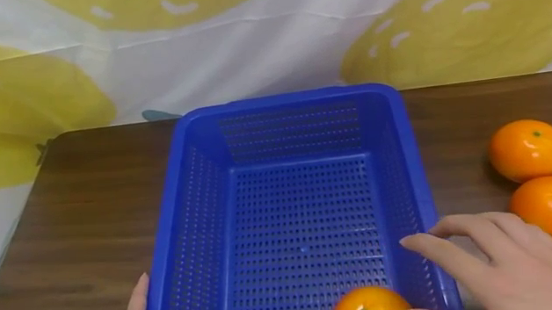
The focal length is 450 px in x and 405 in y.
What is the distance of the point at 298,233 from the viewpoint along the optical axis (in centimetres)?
53.5

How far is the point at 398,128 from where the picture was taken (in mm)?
478

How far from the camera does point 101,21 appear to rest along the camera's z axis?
0.47 m

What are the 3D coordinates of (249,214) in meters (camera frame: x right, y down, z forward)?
(-0.032, 0.082, 0.568)

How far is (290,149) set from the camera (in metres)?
0.59

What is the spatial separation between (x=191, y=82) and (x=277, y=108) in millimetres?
141

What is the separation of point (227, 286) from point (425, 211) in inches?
9.32

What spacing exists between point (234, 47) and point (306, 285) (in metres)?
0.32

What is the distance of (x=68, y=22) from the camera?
1.596ft

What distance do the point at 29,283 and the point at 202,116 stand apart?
1.038ft

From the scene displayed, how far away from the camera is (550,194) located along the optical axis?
43.9cm

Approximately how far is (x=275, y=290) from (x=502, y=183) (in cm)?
29.3

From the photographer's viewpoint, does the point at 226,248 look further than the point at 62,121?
No

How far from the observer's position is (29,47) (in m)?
0.51

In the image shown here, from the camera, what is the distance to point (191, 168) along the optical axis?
0.53 metres

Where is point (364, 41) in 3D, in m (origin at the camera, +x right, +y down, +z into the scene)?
(0.106, -0.151, 0.540)

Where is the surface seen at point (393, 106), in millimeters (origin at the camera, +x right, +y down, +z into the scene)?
(129, -59, 495)

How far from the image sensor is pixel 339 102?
540mm

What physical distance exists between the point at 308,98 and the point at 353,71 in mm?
111
